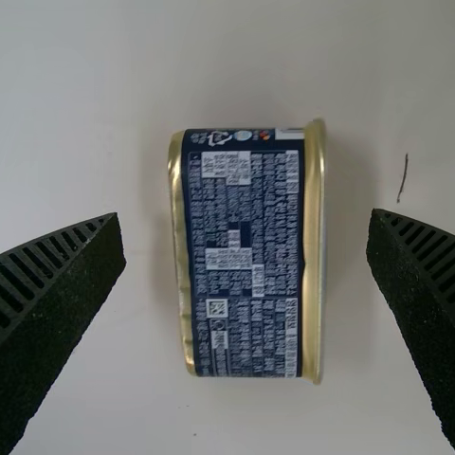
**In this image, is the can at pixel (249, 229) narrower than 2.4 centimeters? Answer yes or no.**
No

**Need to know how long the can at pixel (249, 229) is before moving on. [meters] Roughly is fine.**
0.09

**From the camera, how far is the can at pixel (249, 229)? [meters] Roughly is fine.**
0.12

